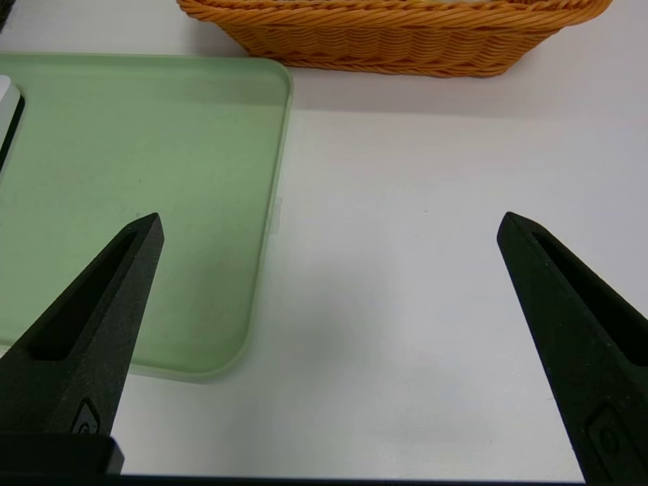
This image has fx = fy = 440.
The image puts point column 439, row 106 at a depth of thirty-seven centimetres.
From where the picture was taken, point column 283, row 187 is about thirty-four centimetres away.
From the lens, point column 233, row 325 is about thirty centimetres away.
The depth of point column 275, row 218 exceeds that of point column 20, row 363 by twenty-six centimetres.
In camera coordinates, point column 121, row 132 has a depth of thirty-seven centimetres.
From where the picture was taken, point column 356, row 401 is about twenty-eight centimetres away.
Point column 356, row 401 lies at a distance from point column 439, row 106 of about twenty-four centimetres.
